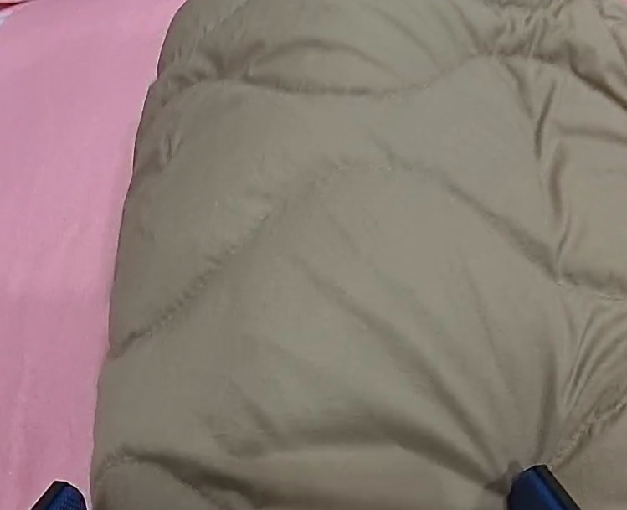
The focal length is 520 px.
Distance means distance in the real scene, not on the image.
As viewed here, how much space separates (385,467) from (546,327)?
53mm

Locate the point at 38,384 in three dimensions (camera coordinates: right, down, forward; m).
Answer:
(-0.120, 0.053, 0.196)

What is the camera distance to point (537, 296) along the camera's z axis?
0.389 feet

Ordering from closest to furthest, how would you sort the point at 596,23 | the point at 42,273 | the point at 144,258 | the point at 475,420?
the point at 475,420, the point at 144,258, the point at 596,23, the point at 42,273

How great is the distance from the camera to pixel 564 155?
144 millimetres

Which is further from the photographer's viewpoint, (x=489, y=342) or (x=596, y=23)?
(x=596, y=23)

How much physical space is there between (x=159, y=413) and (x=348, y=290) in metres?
0.049

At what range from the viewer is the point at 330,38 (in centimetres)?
15.3

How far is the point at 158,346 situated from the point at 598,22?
7.98 inches

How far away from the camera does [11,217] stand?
27.8cm

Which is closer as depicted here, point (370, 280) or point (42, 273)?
point (370, 280)

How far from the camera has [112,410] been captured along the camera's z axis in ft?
0.365

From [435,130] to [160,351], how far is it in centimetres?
9.3

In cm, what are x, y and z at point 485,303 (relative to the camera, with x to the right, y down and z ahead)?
(4.0, 1.0, 11.4)

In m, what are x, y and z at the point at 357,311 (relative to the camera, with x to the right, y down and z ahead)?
(0.009, 0.012, 0.108)

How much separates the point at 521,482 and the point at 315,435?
47 mm

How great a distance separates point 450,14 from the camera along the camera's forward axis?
0.548 feet

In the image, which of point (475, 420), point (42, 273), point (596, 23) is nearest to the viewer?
point (475, 420)

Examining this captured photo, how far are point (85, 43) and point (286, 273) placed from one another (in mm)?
464

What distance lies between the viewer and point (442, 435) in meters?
0.100

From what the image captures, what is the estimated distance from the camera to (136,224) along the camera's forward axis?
5.73 inches

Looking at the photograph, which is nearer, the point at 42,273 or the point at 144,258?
the point at 144,258

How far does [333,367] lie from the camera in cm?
10.1
